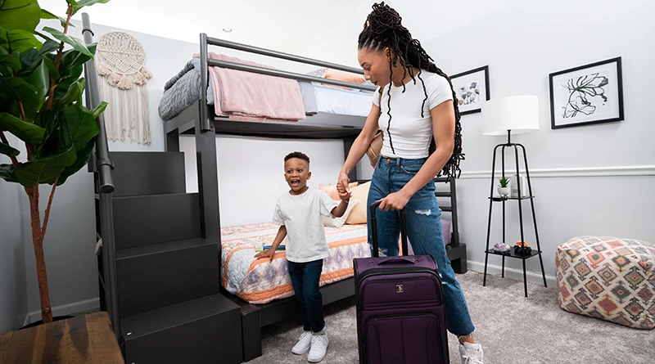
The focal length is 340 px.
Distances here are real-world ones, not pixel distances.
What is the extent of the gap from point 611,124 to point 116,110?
3495 millimetres

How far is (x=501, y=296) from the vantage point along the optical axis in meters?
2.29

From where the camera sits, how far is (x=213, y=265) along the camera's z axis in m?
1.82

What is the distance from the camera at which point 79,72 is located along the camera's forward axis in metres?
1.15

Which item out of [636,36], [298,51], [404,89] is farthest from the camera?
[298,51]

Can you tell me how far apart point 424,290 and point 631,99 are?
2003 millimetres

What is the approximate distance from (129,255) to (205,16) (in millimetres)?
3002

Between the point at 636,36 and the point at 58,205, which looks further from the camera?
the point at 58,205

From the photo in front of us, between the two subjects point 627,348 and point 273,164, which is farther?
point 273,164

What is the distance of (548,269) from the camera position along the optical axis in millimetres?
2447

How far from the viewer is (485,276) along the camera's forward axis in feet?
8.59

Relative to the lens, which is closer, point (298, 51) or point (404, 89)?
point (404, 89)

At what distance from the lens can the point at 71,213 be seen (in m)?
2.47

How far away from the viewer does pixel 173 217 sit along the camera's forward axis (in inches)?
77.7

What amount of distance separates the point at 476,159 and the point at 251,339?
221cm

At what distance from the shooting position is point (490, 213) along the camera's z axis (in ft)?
8.50

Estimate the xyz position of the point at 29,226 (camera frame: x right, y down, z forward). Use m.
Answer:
(-2.00, 0.30, 2.30)

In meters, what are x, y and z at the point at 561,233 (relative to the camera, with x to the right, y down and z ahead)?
(1.63, 0.36, 2.38)

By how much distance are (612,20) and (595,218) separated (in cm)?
124

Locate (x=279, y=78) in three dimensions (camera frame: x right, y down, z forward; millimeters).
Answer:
(-319, -686, 2275)

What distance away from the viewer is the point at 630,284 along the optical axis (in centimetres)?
177

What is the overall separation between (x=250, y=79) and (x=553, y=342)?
2.18m

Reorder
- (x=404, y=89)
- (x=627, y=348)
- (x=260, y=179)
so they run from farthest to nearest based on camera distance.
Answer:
(x=260, y=179)
(x=627, y=348)
(x=404, y=89)
